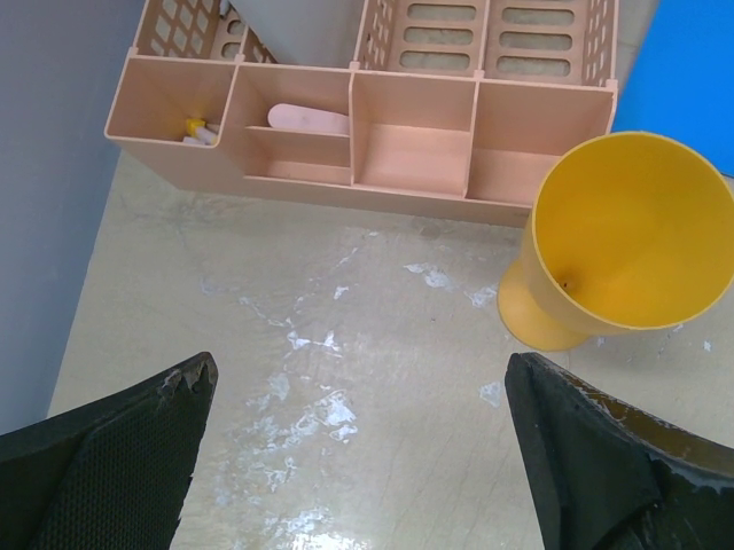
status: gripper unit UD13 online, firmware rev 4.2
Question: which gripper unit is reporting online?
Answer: UD13

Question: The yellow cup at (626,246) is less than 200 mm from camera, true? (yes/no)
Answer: No.

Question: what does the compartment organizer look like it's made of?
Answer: Pinkish plastic, by the look of it

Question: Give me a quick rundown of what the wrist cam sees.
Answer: The camera looks down on a worn, light-coloured surface with whitish scuffs and patches, with two dark gripper fingers at the bottom corners. A yellow goblet-shaped cup is on the right, and a pinkish organizer with compartments runs along the top. There's also a flat bright blue area at the top right and a blue-grey strip down the left side.

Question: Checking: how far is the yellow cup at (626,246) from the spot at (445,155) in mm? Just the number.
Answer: 151

